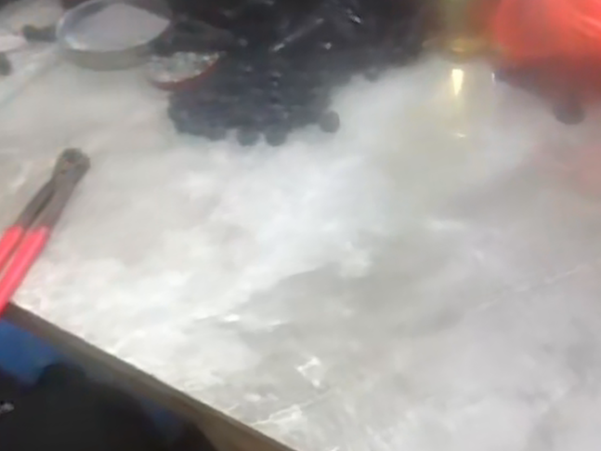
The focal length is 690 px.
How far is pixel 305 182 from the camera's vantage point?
62.6 centimetres

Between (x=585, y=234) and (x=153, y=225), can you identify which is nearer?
(x=585, y=234)

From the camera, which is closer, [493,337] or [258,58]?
[493,337]

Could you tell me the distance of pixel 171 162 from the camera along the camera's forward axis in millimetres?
681

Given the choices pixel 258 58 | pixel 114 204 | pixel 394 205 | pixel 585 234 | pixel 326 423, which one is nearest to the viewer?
pixel 326 423

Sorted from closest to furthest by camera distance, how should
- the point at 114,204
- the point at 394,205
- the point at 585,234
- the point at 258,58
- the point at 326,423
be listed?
the point at 326,423
the point at 585,234
the point at 394,205
the point at 114,204
the point at 258,58

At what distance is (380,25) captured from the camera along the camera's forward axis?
734mm

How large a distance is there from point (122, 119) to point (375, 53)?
0.877 feet

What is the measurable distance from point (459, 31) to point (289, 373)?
0.394 meters

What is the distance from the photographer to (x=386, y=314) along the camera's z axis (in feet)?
1.688

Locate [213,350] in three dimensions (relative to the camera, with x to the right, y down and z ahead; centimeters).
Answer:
(-6.0, 8.9, 53.0)

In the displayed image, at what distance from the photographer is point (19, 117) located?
78.8 centimetres

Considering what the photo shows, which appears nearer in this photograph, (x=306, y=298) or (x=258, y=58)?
(x=306, y=298)

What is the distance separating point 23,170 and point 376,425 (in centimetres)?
44.7

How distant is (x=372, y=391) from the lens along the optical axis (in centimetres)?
47.5

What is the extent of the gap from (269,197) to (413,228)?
136 millimetres

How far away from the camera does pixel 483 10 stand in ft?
2.182

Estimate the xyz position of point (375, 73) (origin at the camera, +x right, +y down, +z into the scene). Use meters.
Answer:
(0.078, -0.157, 0.711)

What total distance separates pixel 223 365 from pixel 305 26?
1.295 ft

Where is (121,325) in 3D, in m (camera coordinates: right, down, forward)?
(-0.132, 0.075, 0.567)

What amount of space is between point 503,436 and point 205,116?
43.2cm

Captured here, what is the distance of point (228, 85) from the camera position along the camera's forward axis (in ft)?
2.419

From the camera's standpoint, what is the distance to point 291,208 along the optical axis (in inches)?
23.98
